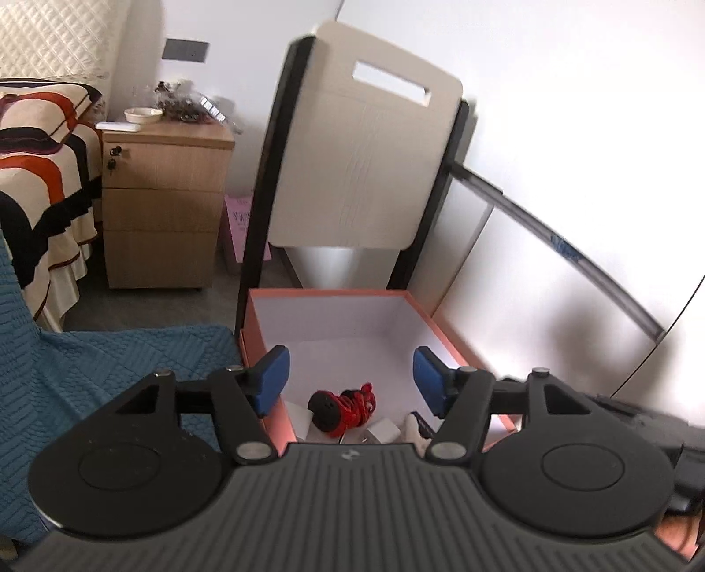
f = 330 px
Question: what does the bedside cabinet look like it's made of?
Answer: It looks like wood or a wood-effect board.

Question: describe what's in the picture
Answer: A gripper with blue-tipped fingers is in front of an open box with a few items inside, including something red and black, in a bedroom with a patterned bed, a bedside cabinet and pale walls or panels.

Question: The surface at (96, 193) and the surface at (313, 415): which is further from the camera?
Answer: The surface at (96, 193), I'd say.

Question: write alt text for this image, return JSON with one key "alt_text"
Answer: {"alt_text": "Black gripper with blue fingertips facing an open box of small items in a bedroom"}

